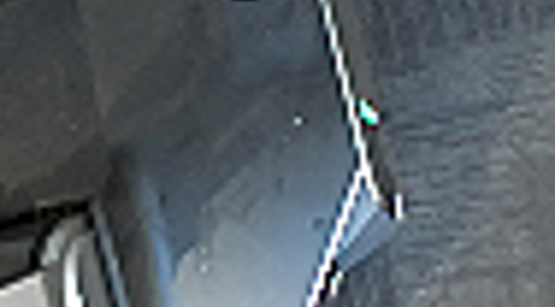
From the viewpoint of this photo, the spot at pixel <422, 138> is 71.7 cm away.
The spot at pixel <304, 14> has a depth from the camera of 44.0 cm.
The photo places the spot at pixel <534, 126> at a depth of 69.2 cm.
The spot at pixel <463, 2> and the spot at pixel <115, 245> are 52.3 cm apart.
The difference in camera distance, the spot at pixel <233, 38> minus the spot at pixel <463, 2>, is -23.4 cm.
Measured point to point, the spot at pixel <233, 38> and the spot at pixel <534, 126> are 43.2 cm apart.
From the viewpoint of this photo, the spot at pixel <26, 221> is 48.5 cm away.
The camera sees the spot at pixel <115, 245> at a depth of 44.2 cm.
